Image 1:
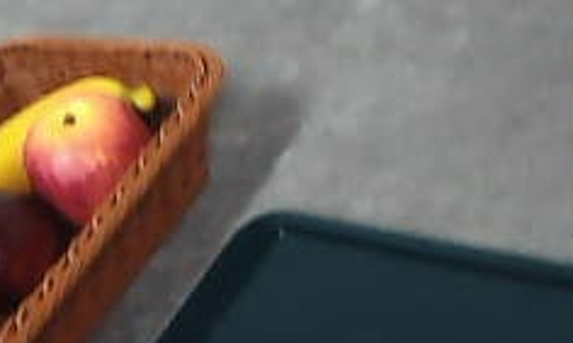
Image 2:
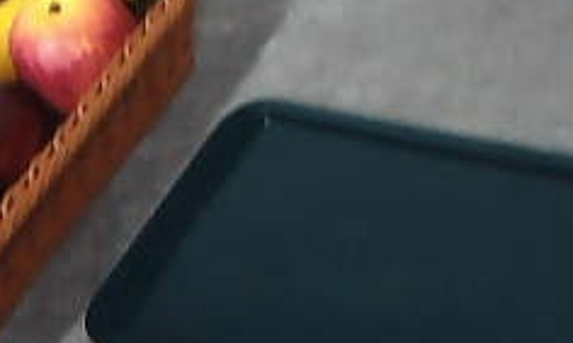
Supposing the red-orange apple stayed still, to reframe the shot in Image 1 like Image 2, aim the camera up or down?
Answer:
down
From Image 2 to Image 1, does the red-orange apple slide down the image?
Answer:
yes
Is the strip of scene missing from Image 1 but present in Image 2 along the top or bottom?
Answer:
bottom
